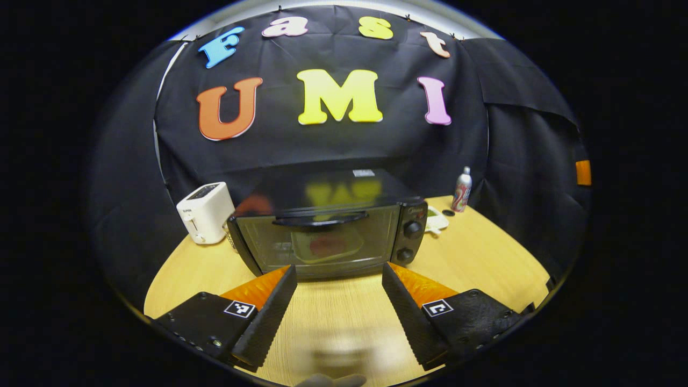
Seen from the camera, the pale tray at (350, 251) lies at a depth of 27.6 cm.
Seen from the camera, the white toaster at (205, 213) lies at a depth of 35.2 cm.
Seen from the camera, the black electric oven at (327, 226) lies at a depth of 24.2 cm.
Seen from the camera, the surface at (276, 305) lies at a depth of 8.7 cm.
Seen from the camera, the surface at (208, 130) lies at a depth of 49.7 cm.
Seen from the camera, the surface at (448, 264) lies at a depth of 31.1 cm.
